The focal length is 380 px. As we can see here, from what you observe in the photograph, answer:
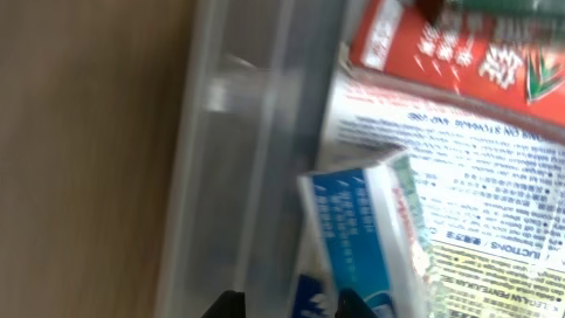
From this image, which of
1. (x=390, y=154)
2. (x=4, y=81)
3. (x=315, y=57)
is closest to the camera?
(x=390, y=154)

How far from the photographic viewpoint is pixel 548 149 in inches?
5.15

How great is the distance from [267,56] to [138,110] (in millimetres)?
89

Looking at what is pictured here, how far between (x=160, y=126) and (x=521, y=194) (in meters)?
0.184

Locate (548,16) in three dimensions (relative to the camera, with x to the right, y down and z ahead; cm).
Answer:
(5.7, -3.0, 8.2)

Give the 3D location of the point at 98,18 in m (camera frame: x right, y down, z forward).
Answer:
(-0.116, -0.089, 0.241)

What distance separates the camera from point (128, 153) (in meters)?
0.234

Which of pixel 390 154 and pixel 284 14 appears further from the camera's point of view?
pixel 284 14

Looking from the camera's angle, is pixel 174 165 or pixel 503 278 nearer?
pixel 503 278

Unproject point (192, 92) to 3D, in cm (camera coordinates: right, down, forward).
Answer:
(-5.1, -3.7, 21.6)

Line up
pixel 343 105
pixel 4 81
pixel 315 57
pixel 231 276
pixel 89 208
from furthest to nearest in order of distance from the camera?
pixel 4 81, pixel 89 208, pixel 231 276, pixel 315 57, pixel 343 105

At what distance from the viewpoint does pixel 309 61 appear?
18.9 centimetres

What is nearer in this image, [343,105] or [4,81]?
[343,105]

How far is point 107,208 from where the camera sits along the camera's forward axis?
24.2 centimetres

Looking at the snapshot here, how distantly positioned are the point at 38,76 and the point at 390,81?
249 millimetres

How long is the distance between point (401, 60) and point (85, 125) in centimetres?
21.0

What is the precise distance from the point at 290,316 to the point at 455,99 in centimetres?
10.5

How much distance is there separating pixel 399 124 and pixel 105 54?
189 millimetres

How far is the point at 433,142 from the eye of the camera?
142 millimetres

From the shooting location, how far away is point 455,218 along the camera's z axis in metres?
0.142

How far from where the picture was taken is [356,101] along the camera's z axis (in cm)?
14.9

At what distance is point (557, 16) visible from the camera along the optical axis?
0.266 feet

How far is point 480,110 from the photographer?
0.122 metres
